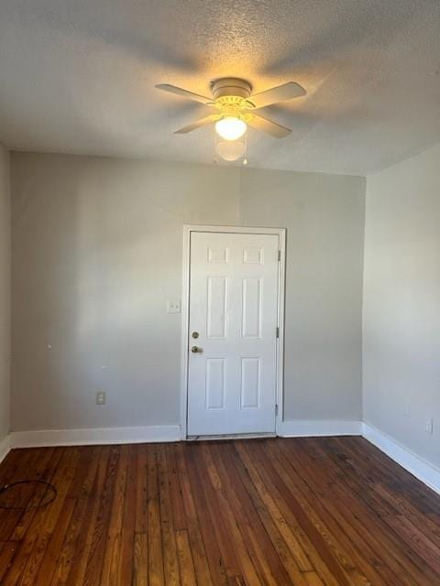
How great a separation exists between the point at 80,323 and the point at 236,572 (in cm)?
228

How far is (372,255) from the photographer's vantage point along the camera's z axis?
3686 millimetres

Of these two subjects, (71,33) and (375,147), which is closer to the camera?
(71,33)

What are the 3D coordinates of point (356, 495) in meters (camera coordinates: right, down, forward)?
(0.96, 1.44, 2.71)

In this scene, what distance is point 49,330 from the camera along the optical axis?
336 centimetres

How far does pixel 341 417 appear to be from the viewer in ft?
12.4

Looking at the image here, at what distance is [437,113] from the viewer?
7.76ft

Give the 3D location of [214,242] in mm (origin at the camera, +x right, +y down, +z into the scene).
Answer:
(-56, -475, 3570)

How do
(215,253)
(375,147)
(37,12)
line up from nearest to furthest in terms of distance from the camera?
(37,12) < (375,147) < (215,253)

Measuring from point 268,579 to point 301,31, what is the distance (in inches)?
101

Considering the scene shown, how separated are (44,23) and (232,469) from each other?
303 cm

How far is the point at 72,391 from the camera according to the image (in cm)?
341

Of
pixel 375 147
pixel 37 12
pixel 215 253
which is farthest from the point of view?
pixel 215 253

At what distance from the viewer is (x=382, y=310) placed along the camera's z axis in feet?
11.5

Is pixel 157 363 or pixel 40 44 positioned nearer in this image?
pixel 40 44

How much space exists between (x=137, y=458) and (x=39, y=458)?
80cm

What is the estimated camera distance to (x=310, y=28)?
1.61m

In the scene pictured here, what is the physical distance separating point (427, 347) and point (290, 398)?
1337mm

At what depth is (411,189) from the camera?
3.17 meters

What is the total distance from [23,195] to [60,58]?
173 cm

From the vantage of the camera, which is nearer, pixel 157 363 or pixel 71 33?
pixel 71 33

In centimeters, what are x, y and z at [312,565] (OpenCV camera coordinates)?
(49, 144, 202)

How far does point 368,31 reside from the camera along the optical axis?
5.30ft
